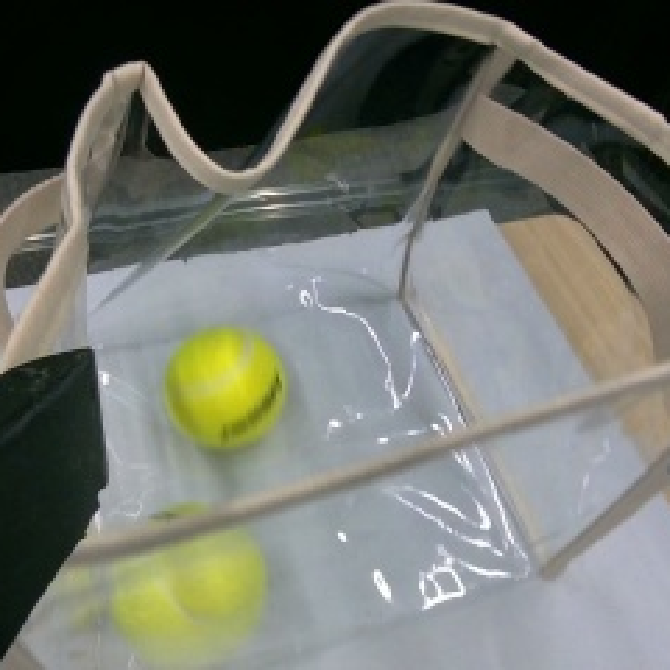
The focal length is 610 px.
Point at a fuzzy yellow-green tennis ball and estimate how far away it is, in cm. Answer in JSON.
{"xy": [224, 372], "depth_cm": 32.2}
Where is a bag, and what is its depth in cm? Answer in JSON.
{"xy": [478, 244], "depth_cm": 47.4}
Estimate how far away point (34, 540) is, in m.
0.07
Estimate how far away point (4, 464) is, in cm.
6.5
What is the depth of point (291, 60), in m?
1.08
